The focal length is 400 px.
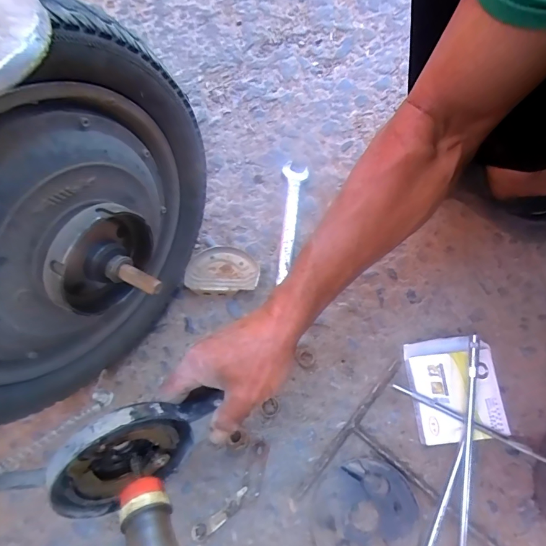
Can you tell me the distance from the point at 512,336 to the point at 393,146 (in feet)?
1.021

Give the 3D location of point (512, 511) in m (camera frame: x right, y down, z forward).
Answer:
(0.259, 0.257, 0.407)

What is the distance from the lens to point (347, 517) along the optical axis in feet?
1.354

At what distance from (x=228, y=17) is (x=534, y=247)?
655mm

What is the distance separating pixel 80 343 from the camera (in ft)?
1.370

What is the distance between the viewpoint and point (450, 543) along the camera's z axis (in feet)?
1.298

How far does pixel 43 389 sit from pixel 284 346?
0.794 ft

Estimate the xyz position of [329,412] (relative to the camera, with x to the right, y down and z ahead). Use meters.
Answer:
(0.068, 0.163, 0.462)

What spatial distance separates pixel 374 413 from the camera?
1.505 feet

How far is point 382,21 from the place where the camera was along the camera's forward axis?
0.714 m

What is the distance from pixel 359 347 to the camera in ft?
1.620

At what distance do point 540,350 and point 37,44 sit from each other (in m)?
0.562

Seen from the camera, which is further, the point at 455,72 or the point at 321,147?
the point at 321,147

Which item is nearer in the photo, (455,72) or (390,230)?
(455,72)

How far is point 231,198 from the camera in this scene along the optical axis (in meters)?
0.589

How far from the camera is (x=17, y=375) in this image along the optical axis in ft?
1.206

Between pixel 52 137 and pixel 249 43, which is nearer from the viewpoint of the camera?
pixel 52 137

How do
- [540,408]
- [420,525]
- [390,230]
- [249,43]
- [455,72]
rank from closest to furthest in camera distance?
[455,72], [390,230], [420,525], [540,408], [249,43]

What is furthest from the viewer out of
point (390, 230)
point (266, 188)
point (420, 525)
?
point (266, 188)

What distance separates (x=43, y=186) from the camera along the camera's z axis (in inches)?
11.51

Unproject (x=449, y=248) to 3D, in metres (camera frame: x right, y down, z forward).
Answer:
(0.246, -0.034, 0.535)

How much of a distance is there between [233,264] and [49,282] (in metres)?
0.253

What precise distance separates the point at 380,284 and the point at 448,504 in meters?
0.257
